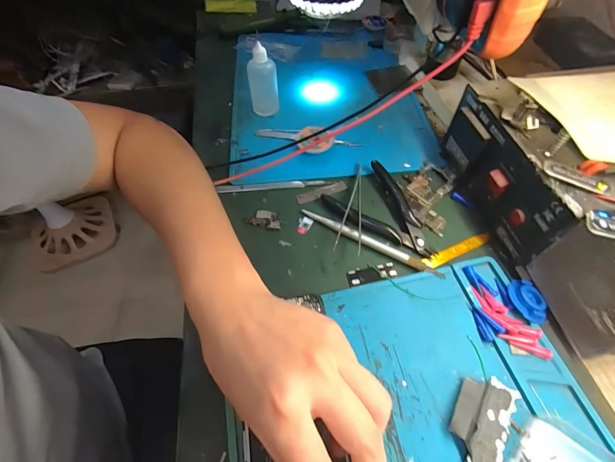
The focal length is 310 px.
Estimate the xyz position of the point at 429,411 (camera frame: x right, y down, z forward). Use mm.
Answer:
(86, 127, 220)

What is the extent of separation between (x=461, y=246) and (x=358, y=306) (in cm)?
11.8

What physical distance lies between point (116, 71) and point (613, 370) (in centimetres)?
115.6

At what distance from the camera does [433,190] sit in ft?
1.098

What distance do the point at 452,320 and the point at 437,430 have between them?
81 mm

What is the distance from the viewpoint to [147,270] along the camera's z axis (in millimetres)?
1169

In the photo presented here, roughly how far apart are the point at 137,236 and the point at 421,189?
1314 mm

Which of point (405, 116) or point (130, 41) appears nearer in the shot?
point (405, 116)

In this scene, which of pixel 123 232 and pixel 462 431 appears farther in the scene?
pixel 123 232

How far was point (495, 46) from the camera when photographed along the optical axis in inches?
8.98

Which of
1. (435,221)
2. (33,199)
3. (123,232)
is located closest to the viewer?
(33,199)

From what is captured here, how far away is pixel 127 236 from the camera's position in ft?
4.332

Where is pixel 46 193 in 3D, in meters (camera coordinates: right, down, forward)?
(-0.200, -0.029, 0.241)

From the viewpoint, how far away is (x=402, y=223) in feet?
1.015

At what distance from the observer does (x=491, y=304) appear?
25.6 cm

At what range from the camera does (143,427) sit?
0.438m

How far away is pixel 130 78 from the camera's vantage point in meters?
0.888

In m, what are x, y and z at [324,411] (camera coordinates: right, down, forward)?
(0.009, 0.095, 0.164)

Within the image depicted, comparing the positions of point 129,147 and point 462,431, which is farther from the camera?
point 129,147

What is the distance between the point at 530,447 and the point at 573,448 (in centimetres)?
2.7

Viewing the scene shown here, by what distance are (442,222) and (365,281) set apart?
10.4cm

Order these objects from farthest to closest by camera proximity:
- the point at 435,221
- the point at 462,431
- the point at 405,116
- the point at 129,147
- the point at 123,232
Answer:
1. the point at 123,232
2. the point at 405,116
3. the point at 435,221
4. the point at 129,147
5. the point at 462,431

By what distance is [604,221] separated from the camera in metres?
0.198
